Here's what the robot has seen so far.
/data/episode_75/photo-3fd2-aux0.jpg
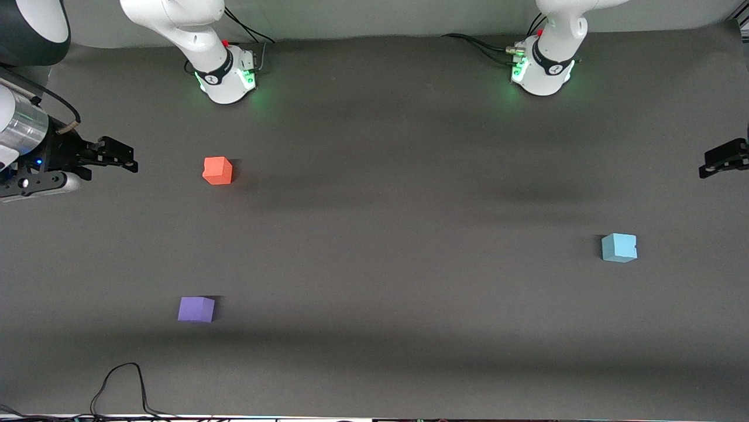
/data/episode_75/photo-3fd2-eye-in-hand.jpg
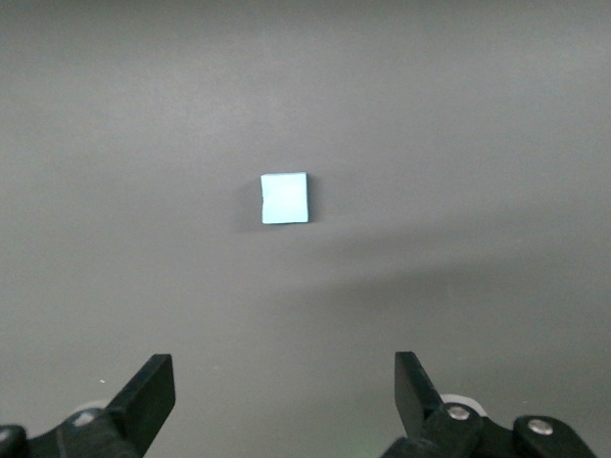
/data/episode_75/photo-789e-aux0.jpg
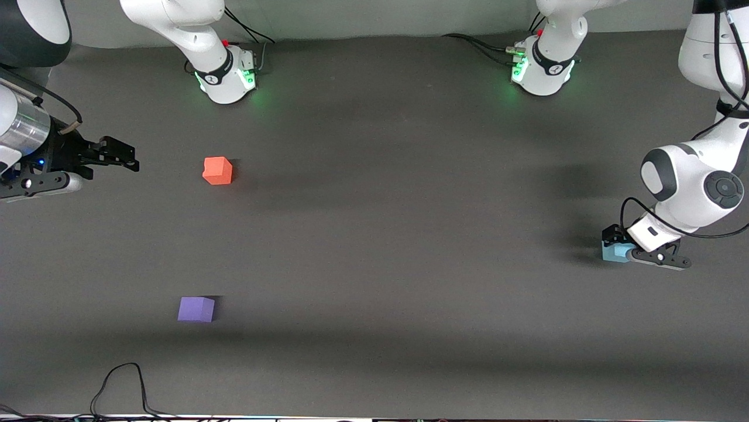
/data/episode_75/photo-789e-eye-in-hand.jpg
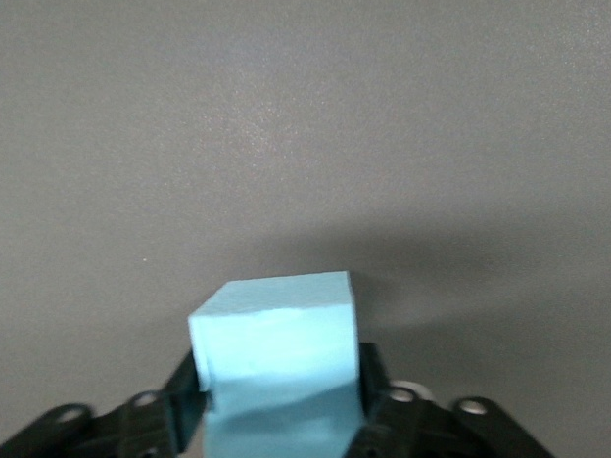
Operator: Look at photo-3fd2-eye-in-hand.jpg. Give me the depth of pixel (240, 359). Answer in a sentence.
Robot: Measured from the camera, pixel (240, 359) is 59.7 centimetres away.
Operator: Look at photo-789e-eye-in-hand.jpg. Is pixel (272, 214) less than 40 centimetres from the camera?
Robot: yes
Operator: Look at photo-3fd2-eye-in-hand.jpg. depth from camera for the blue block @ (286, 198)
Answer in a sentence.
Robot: From where the picture was taken, the blue block @ (286, 198) is about 49.1 centimetres away.
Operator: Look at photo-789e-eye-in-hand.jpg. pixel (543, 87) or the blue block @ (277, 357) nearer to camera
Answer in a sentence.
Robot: Out of pixel (543, 87) and the blue block @ (277, 357), closest to the camera is the blue block @ (277, 357).
